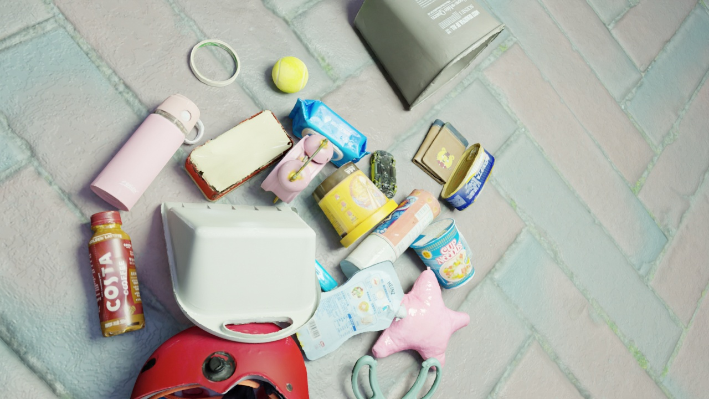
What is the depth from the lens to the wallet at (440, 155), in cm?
105.2
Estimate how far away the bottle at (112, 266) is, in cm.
73.1
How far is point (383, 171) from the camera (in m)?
0.961
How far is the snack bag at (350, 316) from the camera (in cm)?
83.9
